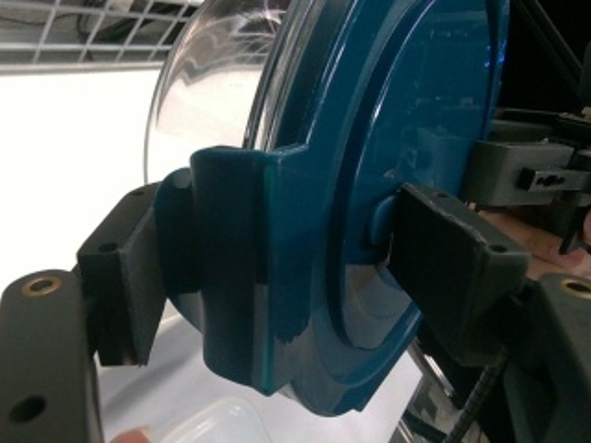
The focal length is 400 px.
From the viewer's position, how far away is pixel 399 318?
0.157 m

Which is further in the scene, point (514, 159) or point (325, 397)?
point (514, 159)

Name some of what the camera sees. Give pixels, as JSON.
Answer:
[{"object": "clear glass bowl", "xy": [209, 83]}]

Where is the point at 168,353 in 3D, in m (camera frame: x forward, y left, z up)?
(0.386, 0.125, -0.131)

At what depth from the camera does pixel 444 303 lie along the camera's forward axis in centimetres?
8.8

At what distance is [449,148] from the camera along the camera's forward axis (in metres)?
0.148

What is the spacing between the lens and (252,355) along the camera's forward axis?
0.086 metres

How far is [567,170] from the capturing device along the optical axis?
6.25 inches

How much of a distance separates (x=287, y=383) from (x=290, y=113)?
0.199ft

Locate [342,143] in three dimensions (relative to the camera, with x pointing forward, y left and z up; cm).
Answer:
(8.9, -1.0, 1.7)

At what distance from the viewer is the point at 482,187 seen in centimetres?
16.0

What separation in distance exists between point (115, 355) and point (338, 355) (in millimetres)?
64

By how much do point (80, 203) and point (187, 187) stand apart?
338 mm

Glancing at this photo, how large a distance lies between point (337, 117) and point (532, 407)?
0.063m

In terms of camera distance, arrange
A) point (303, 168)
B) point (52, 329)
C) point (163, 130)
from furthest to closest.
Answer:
point (163, 130), point (303, 168), point (52, 329)

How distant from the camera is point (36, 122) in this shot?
1.244 ft

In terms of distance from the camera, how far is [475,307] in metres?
0.080

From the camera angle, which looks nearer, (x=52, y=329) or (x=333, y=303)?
(x=52, y=329)
